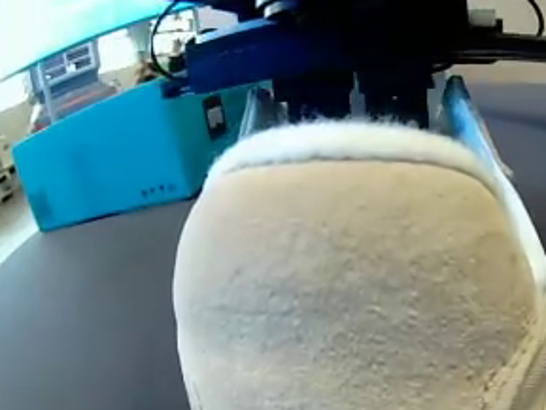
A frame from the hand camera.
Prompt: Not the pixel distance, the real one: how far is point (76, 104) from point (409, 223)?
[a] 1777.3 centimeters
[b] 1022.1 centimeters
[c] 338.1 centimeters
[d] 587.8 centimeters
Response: c

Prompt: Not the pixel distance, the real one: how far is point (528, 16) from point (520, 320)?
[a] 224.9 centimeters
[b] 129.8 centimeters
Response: a

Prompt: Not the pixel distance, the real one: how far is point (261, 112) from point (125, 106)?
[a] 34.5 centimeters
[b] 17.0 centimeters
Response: a

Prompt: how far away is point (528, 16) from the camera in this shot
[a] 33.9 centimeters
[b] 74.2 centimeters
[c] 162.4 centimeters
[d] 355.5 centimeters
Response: c

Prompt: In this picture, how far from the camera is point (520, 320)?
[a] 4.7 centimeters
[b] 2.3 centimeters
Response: a

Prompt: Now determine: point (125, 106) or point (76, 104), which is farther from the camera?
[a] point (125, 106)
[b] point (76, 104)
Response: b

